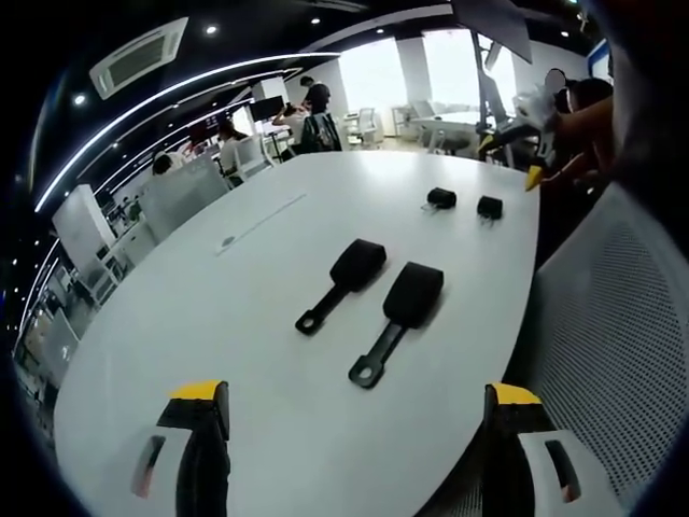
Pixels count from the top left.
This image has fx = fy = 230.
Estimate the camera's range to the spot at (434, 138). About 1.883 metres
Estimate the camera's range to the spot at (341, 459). About 0.154 metres
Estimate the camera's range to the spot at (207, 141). About 3.335 metres
